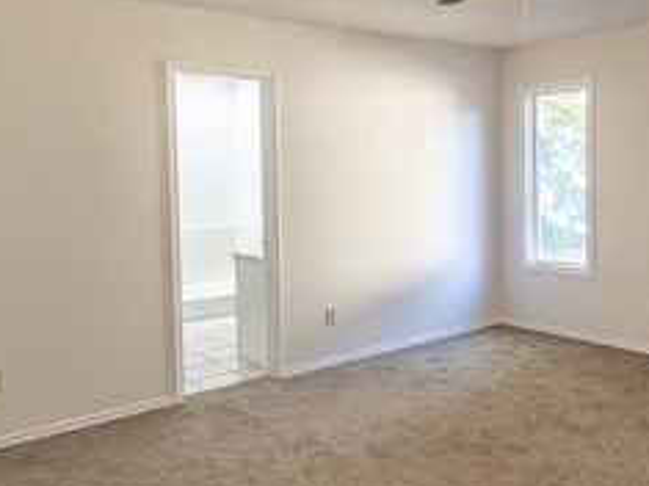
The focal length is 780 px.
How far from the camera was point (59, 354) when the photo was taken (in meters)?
4.80

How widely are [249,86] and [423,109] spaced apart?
92.8 inches

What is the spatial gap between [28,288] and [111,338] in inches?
20.7

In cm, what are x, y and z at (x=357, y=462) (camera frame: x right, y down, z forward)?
(17, 108, 383)

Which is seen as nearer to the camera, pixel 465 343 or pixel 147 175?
pixel 147 175

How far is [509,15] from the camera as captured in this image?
5282 mm

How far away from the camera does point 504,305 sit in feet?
22.7

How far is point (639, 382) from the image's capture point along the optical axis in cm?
480

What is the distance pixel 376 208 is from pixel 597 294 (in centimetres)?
187

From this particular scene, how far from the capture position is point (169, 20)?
5.14 metres

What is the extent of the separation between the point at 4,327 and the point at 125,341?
2.11 feet

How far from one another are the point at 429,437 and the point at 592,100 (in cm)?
323

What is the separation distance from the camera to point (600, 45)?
19.1 ft

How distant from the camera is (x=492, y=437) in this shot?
3.99 metres

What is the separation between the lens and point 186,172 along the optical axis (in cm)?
878

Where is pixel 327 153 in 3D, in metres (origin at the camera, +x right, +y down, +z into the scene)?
(0.07, -0.63, 5.85)

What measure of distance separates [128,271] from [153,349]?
492 millimetres

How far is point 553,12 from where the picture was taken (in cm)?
517

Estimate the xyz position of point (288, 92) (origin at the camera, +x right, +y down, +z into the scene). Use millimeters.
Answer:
(-184, -1000, 5662)

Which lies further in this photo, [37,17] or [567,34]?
[567,34]
